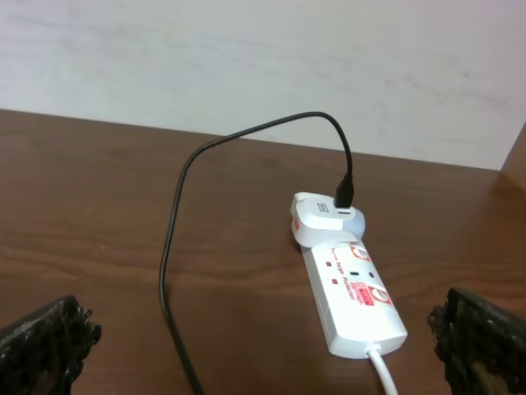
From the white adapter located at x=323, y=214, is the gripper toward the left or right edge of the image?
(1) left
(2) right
1
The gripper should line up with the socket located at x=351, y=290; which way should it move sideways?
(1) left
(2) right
2
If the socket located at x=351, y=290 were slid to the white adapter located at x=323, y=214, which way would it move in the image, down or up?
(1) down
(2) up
2
